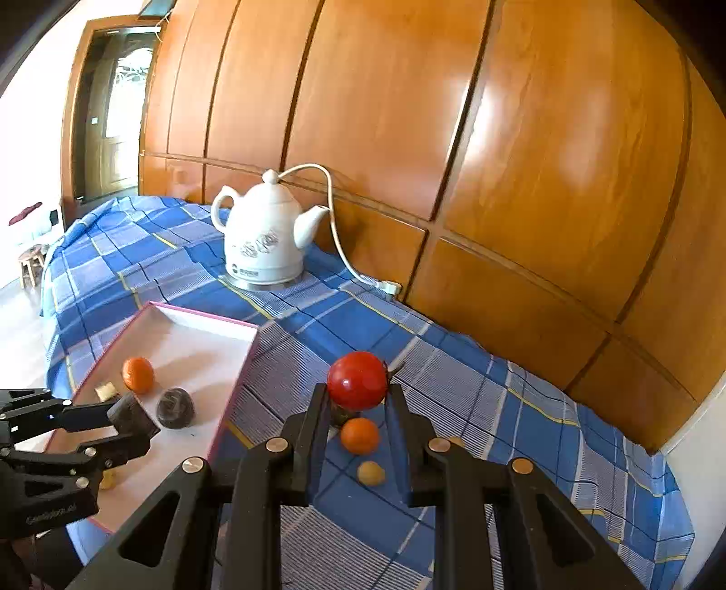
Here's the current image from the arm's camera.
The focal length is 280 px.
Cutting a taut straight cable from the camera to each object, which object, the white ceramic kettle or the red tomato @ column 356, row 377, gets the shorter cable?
the red tomato

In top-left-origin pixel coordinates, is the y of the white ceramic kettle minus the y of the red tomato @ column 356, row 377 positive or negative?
negative

